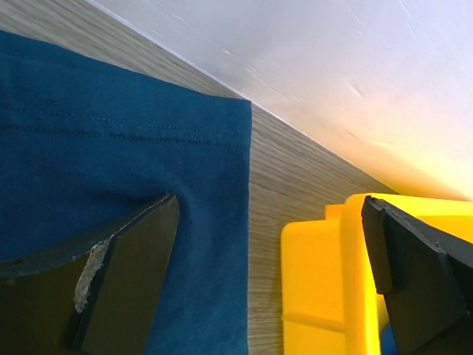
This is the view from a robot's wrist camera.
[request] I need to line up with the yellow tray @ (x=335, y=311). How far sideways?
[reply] right 3.2 cm
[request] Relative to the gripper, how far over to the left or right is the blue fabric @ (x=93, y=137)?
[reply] left 6.7 cm
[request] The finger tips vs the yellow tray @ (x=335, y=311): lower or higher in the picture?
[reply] higher
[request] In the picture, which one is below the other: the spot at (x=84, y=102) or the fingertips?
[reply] the fingertips
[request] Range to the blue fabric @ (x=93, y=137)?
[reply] ~13.2 cm
